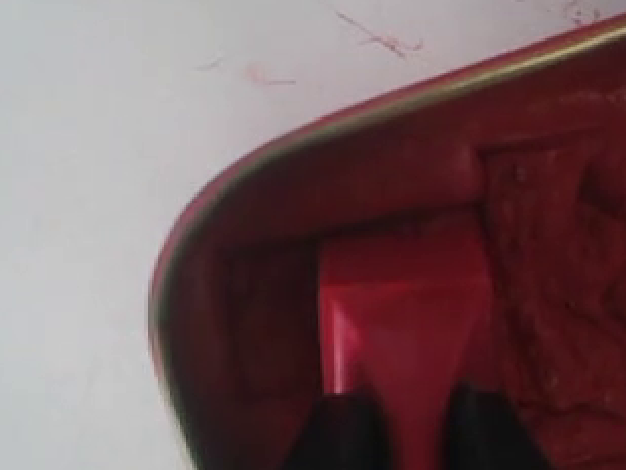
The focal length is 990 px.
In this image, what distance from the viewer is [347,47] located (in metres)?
0.170

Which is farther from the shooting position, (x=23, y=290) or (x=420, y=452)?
(x=23, y=290)

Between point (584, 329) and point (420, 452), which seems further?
point (584, 329)

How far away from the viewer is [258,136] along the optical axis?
174 millimetres

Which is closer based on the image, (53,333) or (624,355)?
(624,355)

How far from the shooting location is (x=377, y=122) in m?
0.161

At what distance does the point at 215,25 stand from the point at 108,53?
19 mm

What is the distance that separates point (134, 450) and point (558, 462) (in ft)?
0.259

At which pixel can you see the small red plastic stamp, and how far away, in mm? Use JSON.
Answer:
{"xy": [400, 347], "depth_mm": 112}

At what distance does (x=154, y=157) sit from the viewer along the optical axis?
179 millimetres

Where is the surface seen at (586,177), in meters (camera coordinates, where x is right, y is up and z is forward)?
(0.045, 0.010, 0.163)

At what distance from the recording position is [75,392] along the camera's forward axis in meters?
0.192

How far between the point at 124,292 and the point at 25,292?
0.060ft

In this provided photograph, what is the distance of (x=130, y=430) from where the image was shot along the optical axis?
0.631 feet

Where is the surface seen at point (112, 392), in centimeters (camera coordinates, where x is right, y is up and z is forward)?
(-3.7, -2.9, 19.1)

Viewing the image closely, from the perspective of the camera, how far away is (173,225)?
179 millimetres

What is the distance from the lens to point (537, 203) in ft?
0.537

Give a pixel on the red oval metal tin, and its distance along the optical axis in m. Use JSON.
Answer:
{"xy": [622, 25], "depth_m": 0.158}

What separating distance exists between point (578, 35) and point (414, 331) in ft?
0.239
